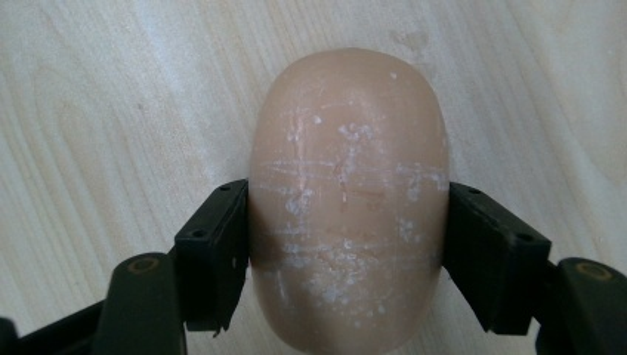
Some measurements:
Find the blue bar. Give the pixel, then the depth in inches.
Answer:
I can't spot any blue bar.
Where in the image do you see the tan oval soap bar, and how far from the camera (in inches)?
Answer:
348,200, 3in
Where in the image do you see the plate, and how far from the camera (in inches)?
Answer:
I can't answer that: there isn't a plate in the photo.
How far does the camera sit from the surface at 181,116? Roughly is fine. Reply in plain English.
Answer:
About 4in.
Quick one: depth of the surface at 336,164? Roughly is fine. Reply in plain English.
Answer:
Estimated at 3in.
